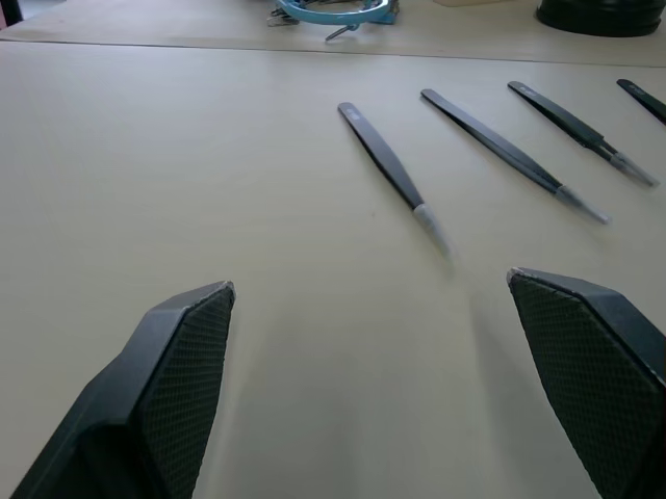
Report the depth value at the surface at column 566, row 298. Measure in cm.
The depth is 7.7 centimetres.
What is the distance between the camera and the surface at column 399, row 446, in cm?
The depth is 9.4 centimetres.
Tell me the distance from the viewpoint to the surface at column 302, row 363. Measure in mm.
Roughly 110 millimetres from the viewpoint.
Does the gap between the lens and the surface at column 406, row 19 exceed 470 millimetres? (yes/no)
no
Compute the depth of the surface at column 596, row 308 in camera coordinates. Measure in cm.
7.0 centimetres from the camera.
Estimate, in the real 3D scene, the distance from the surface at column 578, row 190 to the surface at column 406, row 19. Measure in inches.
Somewhere around 9.5 inches.
